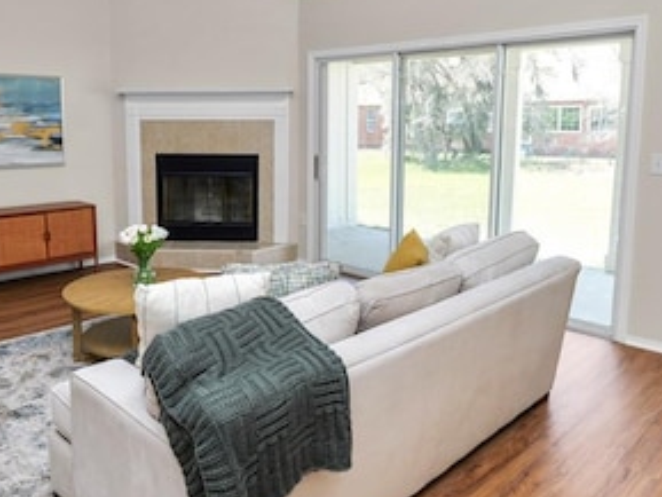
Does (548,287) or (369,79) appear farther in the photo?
(369,79)

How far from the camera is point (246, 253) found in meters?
5.79

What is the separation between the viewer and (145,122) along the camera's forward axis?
5.77 metres

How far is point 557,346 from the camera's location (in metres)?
3.27

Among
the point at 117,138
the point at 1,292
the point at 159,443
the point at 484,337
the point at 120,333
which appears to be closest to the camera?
the point at 159,443

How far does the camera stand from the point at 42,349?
3.74m

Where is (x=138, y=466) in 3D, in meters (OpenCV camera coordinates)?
(-0.57, 0.63, 1.80)

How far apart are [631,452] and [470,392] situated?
0.91 m

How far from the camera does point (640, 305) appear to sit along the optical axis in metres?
4.24

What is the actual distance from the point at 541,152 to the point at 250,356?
11.1ft

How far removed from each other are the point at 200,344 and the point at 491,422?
5.31ft

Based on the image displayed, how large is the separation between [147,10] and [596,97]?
3.90 m

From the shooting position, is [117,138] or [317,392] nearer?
[317,392]

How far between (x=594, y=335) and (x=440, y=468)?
2.28 meters

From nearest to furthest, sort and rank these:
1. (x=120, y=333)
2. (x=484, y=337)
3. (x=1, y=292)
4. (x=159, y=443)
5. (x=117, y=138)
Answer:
(x=159, y=443) < (x=484, y=337) < (x=120, y=333) < (x=1, y=292) < (x=117, y=138)

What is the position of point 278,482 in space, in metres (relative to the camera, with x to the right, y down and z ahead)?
(-0.16, 0.63, 1.72)

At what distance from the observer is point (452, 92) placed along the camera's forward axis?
4.94m

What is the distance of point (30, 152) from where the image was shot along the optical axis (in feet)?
17.4

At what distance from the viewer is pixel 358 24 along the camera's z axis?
5208 millimetres

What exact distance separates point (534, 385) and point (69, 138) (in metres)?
4.50

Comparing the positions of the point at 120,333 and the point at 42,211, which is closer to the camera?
the point at 120,333

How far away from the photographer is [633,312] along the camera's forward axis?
4273 mm

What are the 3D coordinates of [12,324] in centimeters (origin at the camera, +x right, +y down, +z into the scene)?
(-227, 53, 418)
